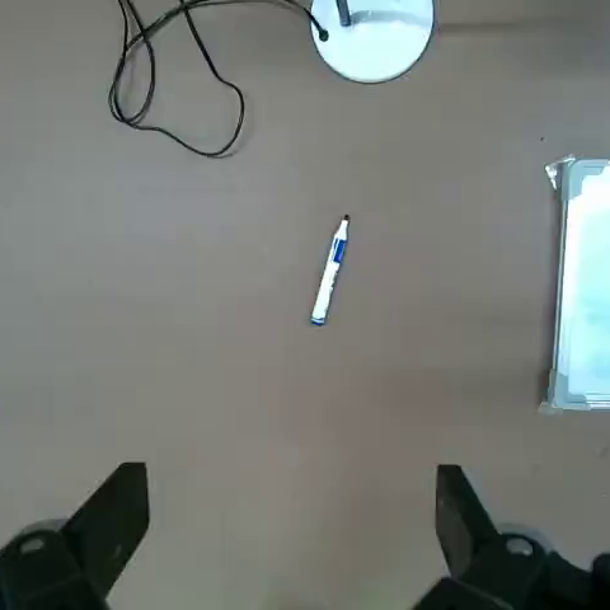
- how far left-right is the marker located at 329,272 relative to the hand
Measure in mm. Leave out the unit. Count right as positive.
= +11
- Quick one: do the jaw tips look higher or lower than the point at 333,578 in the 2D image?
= higher
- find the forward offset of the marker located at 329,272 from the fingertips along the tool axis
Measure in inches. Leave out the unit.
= 17.6
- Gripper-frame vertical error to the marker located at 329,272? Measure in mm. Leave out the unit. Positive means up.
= +42
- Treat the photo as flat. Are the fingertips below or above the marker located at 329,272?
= below
